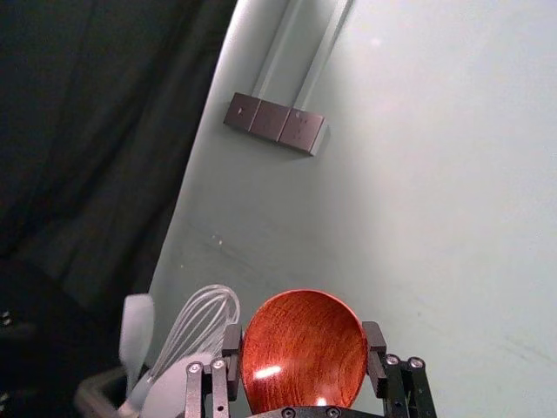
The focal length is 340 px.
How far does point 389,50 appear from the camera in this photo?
0.764 meters

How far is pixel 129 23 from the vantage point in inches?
29.73

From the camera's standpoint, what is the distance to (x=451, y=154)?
691 millimetres

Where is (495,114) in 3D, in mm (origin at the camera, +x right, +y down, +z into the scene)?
(424, -185, 661)

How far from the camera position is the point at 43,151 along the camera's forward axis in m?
0.724

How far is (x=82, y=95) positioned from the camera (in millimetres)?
735

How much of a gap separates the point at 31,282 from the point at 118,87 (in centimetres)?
46.6

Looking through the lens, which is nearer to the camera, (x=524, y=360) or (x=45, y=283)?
(x=524, y=360)

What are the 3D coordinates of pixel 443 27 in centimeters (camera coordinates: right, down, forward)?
(35.0, -38.5, 71.7)

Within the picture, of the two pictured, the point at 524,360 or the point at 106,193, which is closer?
the point at 524,360

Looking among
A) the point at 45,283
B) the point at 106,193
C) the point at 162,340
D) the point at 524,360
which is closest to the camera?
the point at 524,360

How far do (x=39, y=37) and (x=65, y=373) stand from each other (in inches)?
23.57

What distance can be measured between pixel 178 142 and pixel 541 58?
2.643 ft

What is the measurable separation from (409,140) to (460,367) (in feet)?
1.511

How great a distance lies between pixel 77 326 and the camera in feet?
2.032

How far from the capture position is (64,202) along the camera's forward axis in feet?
2.652

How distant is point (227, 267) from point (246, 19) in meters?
0.656

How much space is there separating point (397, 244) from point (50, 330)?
666 millimetres

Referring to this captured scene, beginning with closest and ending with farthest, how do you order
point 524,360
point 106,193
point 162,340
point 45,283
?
point 524,360 < point 45,283 < point 106,193 < point 162,340

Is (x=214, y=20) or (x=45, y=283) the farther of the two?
(x=214, y=20)

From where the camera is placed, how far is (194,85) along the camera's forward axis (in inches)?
35.29

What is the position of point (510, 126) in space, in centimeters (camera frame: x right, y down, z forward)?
(44.4, -15.9, 64.9)

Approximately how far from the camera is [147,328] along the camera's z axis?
31.9 centimetres
